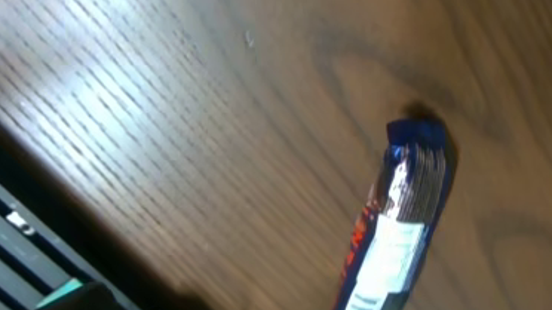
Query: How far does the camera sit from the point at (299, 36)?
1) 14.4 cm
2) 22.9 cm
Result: 2)
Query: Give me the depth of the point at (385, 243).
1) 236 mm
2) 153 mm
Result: 1)
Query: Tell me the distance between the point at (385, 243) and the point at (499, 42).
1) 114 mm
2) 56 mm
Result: 1)
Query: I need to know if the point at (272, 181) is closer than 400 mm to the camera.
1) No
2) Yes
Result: 2)
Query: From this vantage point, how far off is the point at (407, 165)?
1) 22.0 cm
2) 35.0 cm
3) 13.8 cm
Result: 1)
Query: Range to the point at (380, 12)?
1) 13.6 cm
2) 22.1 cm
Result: 2)
